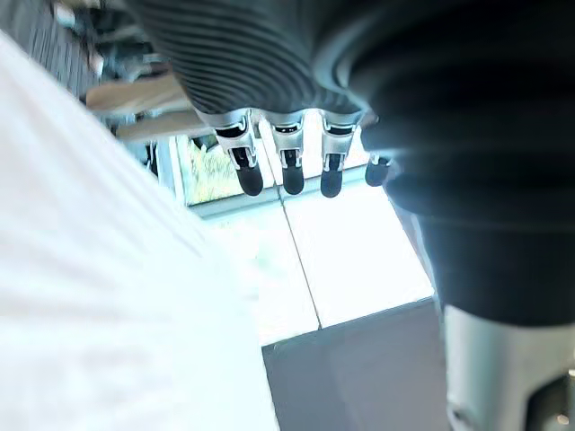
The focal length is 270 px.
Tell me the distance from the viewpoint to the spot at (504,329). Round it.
6 cm
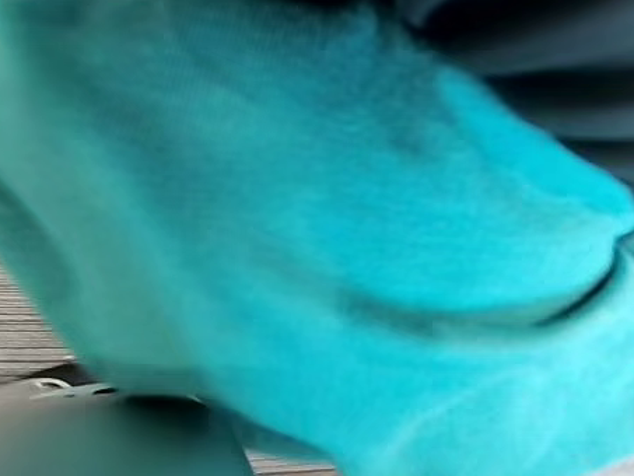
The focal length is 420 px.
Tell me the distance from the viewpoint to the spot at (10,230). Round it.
10 cm
